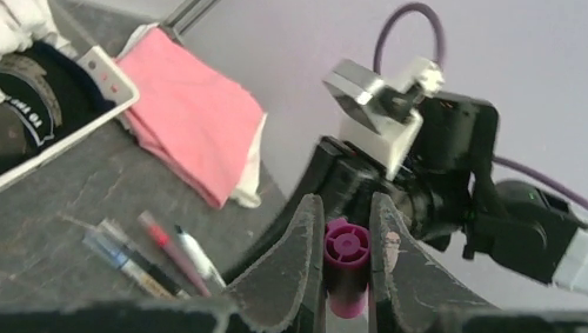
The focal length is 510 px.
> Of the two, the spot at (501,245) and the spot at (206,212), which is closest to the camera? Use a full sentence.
Comparing the spot at (501,245) and the spot at (206,212), the smaller distance from the camera belongs to the spot at (501,245).
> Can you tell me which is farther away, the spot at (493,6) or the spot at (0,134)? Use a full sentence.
Out of the spot at (493,6) and the spot at (0,134), the one further from the camera is the spot at (493,6).
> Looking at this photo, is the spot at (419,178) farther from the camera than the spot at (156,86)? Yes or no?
no
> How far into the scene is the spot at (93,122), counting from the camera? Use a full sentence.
The spot at (93,122) appears at a camera distance of 439mm.
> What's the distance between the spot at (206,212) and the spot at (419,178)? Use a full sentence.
The distance of the spot at (206,212) from the spot at (419,178) is about 325mm.
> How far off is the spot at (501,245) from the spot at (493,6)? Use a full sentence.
The spot at (493,6) and the spot at (501,245) are 469mm apart.
